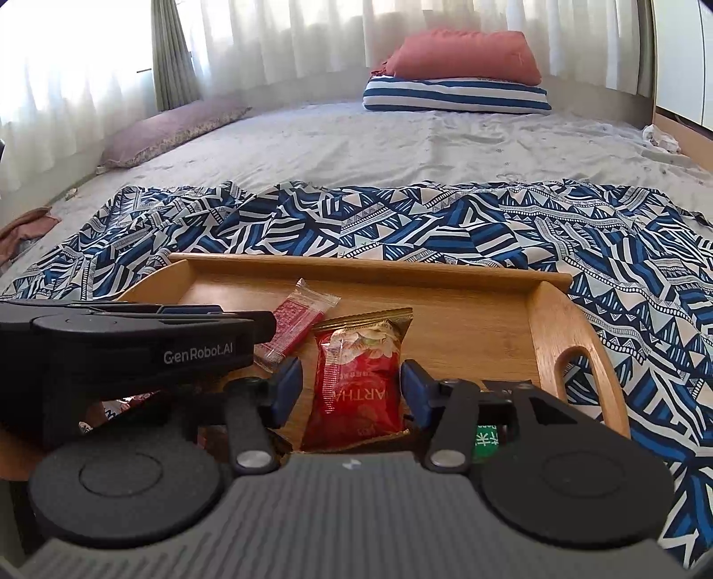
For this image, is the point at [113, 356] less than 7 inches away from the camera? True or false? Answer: True.
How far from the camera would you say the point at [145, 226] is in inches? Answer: 15.9 inches.
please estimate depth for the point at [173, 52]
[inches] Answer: 44.9 inches.
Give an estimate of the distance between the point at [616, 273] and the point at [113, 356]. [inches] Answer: 14.3 inches.
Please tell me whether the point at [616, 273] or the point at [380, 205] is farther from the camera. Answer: The point at [380, 205].
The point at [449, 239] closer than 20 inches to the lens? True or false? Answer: True.
